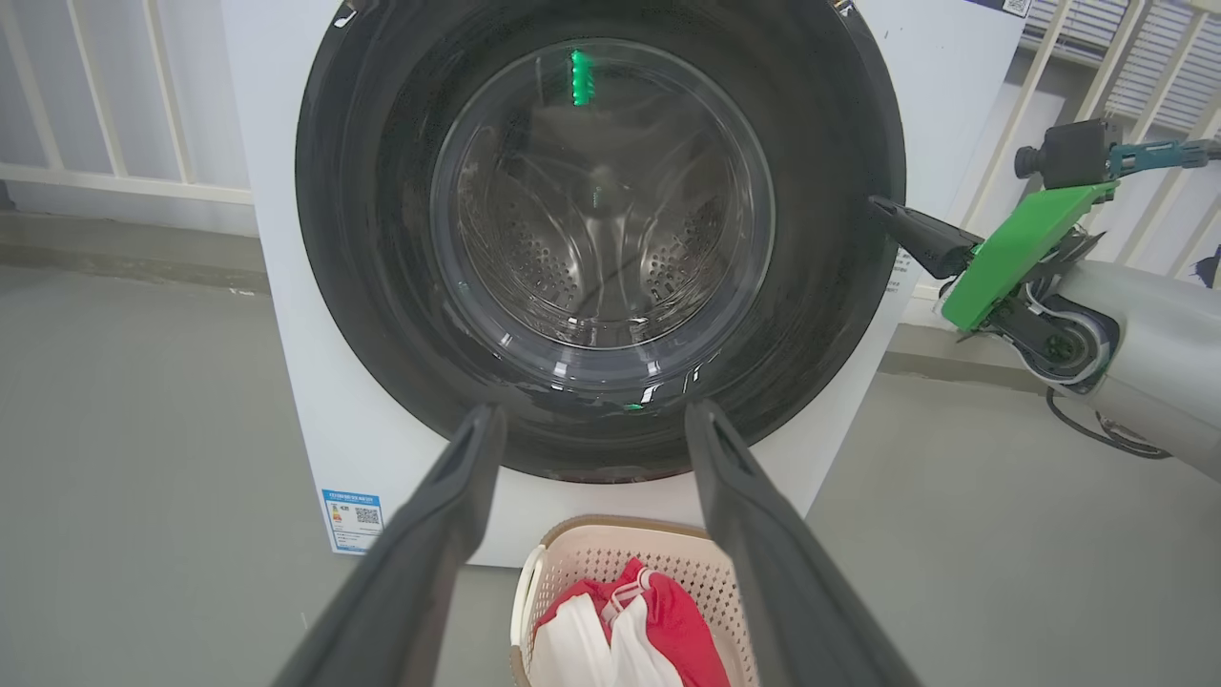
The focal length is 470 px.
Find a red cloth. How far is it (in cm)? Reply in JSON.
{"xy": [675, 628], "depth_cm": 46.1}
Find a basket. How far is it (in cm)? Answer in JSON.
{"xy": [591, 545], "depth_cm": 57.0}
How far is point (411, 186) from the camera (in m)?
0.38
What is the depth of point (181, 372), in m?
0.90
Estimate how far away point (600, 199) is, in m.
0.41
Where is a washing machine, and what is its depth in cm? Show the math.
Location: (566, 177)
Endpoints: (271, 282), (913, 282)
Size in the image = 913 − 271 = 642 px
Actual size ≈ 59.5 cm
Depth = focal length × actual size / size in the image = 470 × 59.5 / 642 = 43.6 cm
